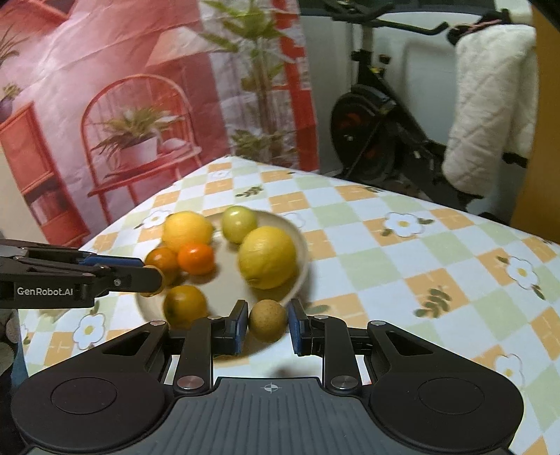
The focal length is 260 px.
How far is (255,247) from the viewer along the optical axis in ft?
0.766

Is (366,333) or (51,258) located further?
(51,258)

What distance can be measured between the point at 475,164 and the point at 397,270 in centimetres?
49.9

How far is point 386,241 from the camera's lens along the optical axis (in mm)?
288

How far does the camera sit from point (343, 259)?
0.279m

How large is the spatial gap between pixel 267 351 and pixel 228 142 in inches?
34.45

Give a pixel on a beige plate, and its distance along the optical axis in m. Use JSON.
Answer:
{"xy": [301, 245], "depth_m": 0.267}

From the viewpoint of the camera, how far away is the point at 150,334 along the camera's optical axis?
0.078 metres

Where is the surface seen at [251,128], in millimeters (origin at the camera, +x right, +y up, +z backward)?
(-65, 447, -930)

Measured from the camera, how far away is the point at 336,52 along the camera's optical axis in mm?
1134

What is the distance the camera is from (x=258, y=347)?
0.704 feet

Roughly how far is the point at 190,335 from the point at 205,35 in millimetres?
960

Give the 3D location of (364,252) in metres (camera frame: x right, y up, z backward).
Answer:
(0.108, -0.008, -0.282)

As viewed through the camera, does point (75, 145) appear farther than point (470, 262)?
Yes

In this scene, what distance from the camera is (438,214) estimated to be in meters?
0.310

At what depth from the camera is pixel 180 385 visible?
5.6cm

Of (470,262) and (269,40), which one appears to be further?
(269,40)

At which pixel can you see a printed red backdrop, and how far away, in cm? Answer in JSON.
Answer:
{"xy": [105, 105], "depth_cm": 65.5}

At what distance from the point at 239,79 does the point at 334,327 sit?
957mm
